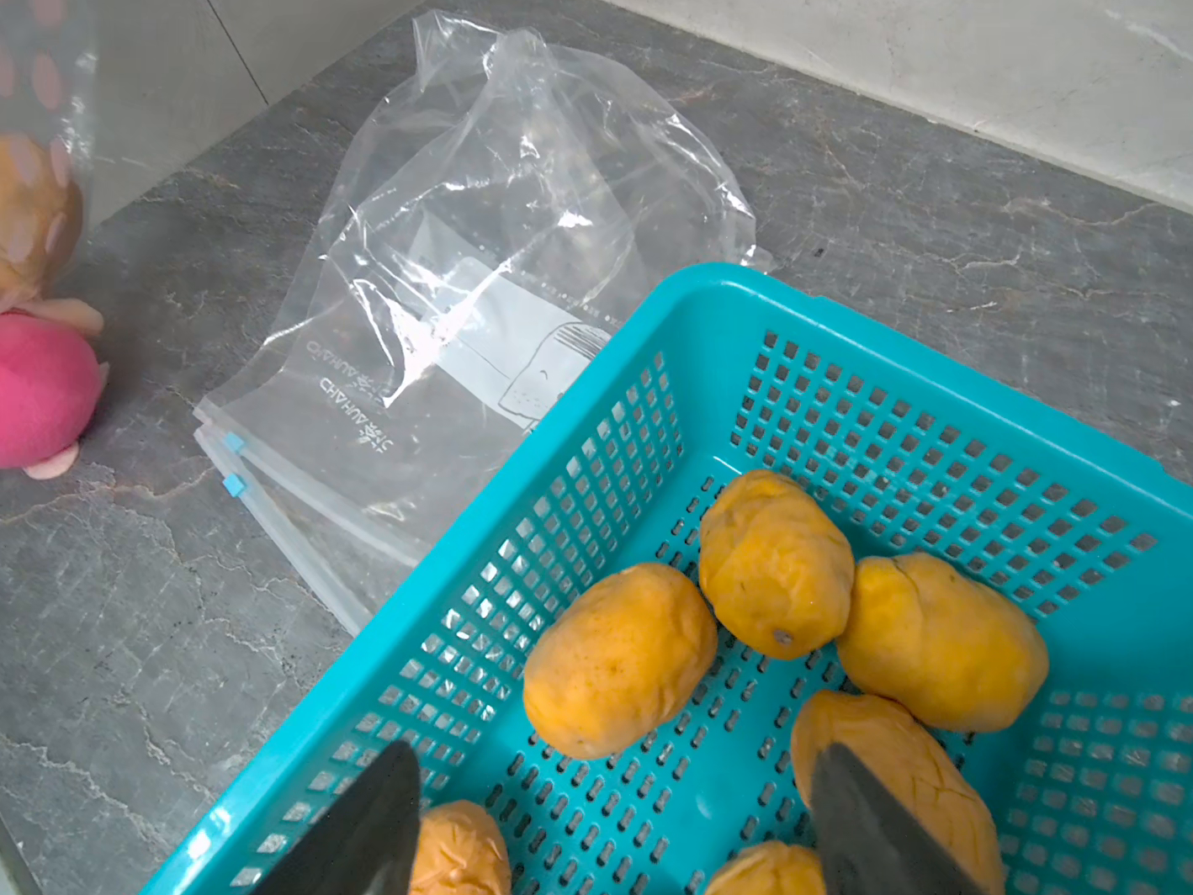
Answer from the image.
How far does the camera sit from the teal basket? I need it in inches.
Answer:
About 7.5 inches from the camera.
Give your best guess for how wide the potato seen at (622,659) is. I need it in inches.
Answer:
It measures about 2.4 inches.
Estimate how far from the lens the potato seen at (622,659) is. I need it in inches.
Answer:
The depth is 9.1 inches.
